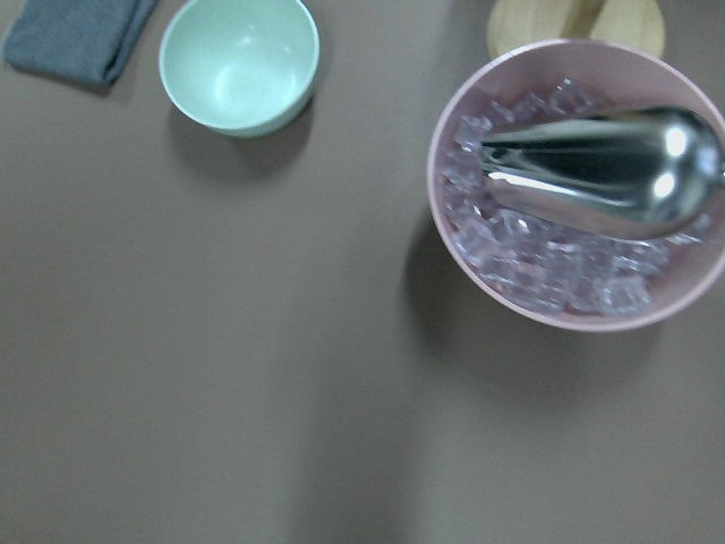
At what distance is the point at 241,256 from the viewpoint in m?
0.46

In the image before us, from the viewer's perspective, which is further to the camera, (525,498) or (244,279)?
(244,279)

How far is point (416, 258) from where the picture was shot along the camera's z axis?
1.443 feet

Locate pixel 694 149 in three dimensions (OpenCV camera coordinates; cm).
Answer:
(19.4, -7.1, 30.7)

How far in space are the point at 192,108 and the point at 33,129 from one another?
17.4cm

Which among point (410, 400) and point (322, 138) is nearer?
point (410, 400)

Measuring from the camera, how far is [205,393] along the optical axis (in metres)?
0.43

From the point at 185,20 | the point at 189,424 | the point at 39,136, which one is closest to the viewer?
the point at 189,424

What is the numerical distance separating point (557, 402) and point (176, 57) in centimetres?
43.1

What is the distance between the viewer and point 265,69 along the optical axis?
1.585 feet

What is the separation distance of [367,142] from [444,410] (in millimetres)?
238

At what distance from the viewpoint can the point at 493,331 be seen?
422mm

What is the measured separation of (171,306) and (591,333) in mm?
349

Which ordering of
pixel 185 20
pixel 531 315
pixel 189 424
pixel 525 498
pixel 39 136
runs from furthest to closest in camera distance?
pixel 39 136
pixel 185 20
pixel 189 424
pixel 525 498
pixel 531 315

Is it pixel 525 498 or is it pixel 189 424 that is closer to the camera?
pixel 525 498

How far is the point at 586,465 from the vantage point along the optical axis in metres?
0.40

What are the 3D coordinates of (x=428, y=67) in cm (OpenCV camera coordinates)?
(5.9, -18.4, 47.4)

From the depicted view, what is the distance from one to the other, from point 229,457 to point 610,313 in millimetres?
307

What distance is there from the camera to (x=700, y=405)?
1.303ft

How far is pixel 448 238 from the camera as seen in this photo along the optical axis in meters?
0.37

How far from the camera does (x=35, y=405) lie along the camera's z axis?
1.462ft

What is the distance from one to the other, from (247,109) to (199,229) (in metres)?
0.12

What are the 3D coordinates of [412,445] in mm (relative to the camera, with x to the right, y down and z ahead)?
(38, 138, 411)
